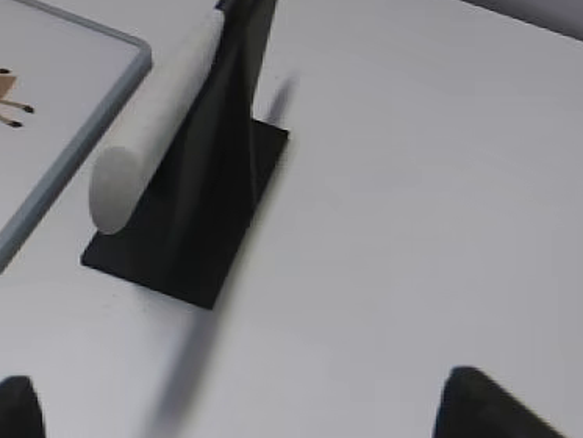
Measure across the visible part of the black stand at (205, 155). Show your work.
Actual size ≈ 17.7 cm
Endpoints: (145, 286), (276, 3)
Size in the image = sqrt((276 - 145)^2 + (286 - 3)^2) = 312 px
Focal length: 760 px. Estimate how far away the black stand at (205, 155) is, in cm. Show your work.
Distance = focal length * actual size / size in the image = 760 * 17.7 / 312 = 43.1 cm
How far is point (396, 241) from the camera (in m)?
0.473
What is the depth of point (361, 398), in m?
0.401
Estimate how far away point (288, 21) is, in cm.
59.1
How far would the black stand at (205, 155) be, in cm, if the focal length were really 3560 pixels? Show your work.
Distance = focal length * actual size / size in the image = 3560 * 17.7 / 312 = 202.0 cm
